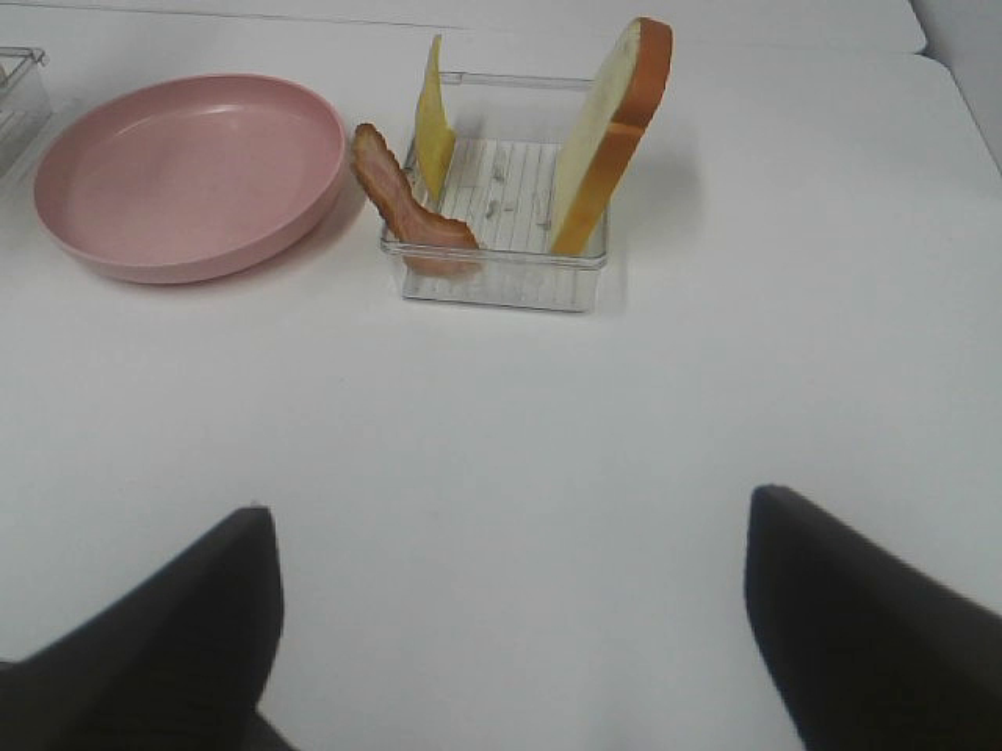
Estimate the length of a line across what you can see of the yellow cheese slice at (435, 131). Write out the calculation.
Physical size ≈ 10.6 cm
Opposite edges: (435, 36), (435, 201)
Apparent size = 201 - 36 = 165 px
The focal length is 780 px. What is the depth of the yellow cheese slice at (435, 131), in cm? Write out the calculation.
Depth = focal length · physical size / apparent size = 780 · 10.6 / 165 = 50.1 cm
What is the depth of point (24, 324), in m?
0.469
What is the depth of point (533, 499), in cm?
38.9
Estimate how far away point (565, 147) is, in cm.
53.0
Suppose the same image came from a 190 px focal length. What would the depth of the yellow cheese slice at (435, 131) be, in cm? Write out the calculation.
Depth = focal length · physical size / apparent size = 190 · 10.6 / 165 = 12.2 cm
